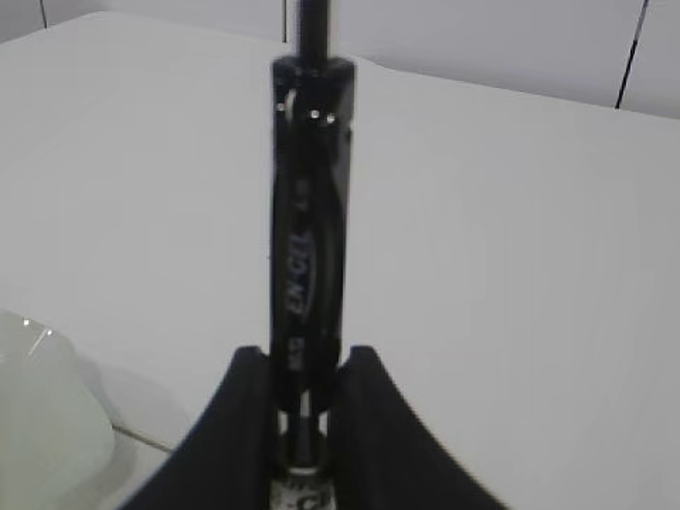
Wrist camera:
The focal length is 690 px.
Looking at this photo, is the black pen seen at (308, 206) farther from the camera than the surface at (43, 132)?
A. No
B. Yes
A
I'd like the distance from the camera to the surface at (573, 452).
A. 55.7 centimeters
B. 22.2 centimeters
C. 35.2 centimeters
C
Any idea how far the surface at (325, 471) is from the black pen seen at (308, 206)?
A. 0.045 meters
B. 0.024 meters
A
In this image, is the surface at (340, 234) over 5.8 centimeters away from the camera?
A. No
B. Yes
B
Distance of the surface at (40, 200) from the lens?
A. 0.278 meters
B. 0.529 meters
B
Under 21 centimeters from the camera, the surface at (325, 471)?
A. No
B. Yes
B
